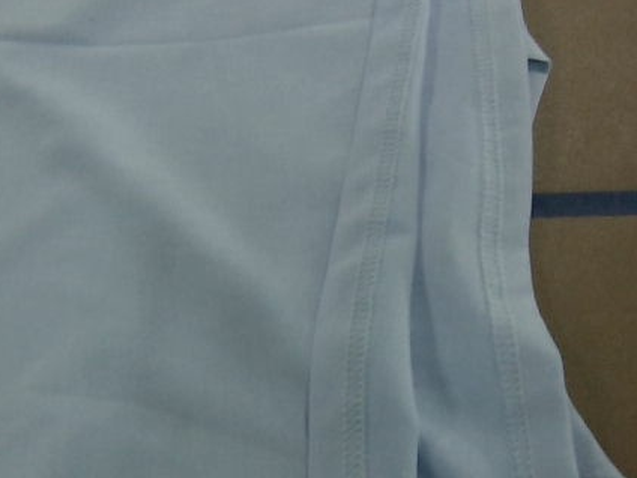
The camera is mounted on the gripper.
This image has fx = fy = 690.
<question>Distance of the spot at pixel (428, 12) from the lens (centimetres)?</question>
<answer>Maybe 29.9 cm.</answer>
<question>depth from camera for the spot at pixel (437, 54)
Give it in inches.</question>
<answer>I'd say 11.4 in.</answer>
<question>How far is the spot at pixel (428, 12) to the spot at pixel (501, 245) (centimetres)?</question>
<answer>roughly 11.3 cm</answer>
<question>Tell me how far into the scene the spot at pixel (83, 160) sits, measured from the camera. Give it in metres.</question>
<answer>Maybe 0.294 m.</answer>
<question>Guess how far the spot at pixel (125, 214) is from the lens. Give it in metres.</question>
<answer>Around 0.278 m.</answer>
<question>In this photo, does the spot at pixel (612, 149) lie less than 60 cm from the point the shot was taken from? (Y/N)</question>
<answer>Y</answer>
